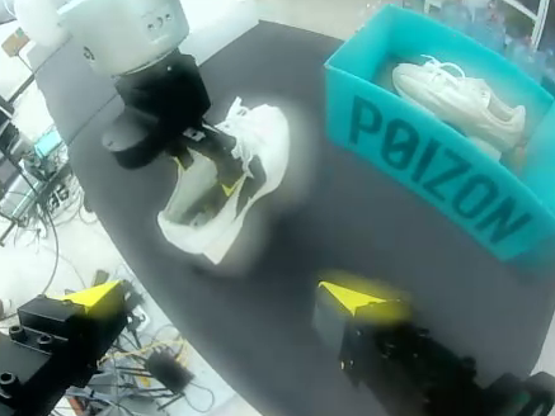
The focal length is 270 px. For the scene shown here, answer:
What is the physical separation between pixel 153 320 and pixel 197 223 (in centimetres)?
87.6

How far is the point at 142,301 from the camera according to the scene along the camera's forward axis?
1.019 meters

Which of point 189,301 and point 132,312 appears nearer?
point 189,301

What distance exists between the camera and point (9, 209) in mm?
1261

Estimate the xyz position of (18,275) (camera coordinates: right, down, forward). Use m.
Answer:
(-1.920, 0.587, 1.276)

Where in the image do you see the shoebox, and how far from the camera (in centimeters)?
(447, 160), 29.6 centimeters

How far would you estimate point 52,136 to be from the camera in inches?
63.55

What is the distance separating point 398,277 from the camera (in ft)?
1.167

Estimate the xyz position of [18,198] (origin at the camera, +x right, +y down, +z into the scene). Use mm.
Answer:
(-1896, -33, 1295)

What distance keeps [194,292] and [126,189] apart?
266 millimetres

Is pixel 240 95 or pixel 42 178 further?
pixel 42 178

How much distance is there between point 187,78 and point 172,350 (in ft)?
3.484

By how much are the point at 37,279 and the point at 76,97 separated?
1.431m

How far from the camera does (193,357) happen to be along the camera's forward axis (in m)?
0.924

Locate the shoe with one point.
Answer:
(219, 179)

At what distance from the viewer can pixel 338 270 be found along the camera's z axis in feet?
1.222

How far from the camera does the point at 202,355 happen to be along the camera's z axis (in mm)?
344

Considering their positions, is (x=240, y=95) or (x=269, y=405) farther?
(x=240, y=95)

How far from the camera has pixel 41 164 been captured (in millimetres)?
1513
